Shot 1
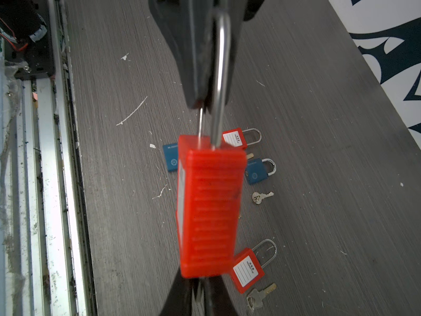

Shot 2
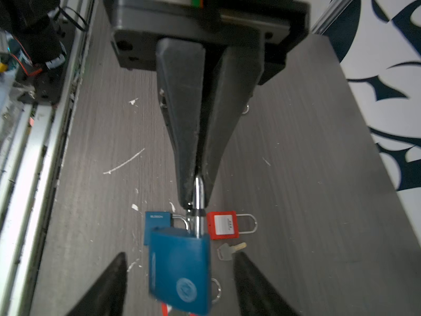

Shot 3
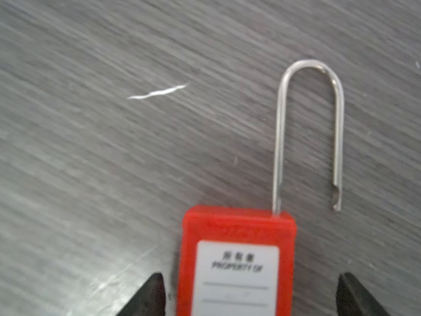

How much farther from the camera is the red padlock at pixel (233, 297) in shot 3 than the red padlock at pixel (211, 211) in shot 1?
3.3cm
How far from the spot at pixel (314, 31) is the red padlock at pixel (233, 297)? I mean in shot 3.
Approx. 10.4cm
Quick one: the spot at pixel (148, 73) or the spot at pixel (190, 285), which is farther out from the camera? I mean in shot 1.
The spot at pixel (148, 73)
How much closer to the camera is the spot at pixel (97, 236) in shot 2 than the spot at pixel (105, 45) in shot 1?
11.8cm
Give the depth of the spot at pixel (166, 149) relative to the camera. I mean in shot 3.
Approx. 11.3cm
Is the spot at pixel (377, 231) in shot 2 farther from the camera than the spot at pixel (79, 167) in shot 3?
Yes
